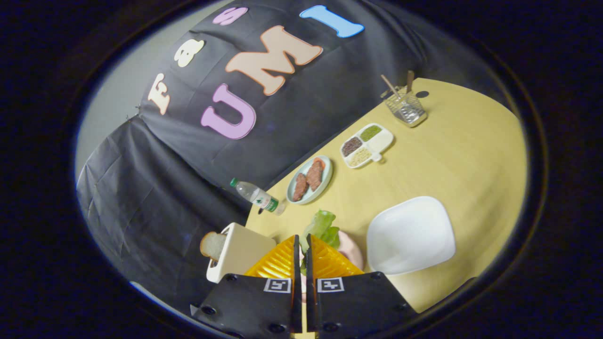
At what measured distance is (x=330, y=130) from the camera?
2.386ft

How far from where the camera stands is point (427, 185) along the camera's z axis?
0.22 metres

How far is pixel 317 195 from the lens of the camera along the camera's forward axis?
1.478 feet

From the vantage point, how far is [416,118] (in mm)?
303

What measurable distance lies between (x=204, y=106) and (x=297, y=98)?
20.94 inches

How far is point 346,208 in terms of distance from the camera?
1.159ft

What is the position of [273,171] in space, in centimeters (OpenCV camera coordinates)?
(-18.7, -2.7, 91.0)

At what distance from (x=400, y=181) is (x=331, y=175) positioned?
9.30 inches

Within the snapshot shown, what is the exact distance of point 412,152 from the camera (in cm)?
29.6

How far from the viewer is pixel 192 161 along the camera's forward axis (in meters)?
0.83

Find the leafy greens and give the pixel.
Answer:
(323,226)

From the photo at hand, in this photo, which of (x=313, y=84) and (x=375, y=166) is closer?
(x=375, y=166)

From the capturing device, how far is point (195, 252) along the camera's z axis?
2.067ft

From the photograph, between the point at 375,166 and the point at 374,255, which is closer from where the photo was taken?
the point at 374,255

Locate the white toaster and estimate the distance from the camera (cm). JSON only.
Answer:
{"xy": [240, 254], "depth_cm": 30.8}

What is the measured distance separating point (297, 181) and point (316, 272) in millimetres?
517

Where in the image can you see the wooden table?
(471,155)

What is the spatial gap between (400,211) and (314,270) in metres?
0.22

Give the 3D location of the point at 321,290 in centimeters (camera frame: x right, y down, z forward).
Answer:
(0.8, 6.6, 5.6)

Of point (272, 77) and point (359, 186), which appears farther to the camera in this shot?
point (272, 77)
